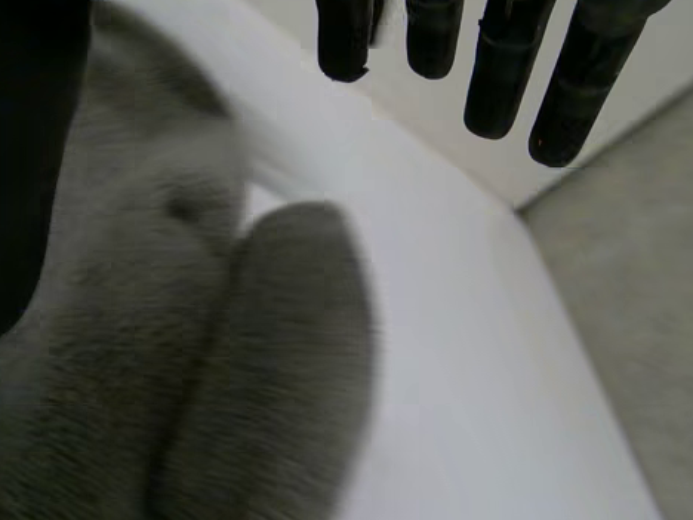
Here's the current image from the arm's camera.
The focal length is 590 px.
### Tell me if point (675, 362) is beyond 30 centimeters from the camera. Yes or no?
yes

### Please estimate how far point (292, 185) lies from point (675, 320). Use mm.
Best guess: 470 millimeters.

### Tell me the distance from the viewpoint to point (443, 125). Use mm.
It's about 766 millimeters away.

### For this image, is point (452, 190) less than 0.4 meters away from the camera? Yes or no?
no

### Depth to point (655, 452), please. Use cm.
Roughly 61.7 centimeters.

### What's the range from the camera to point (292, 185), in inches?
Roughly 18.4 inches.

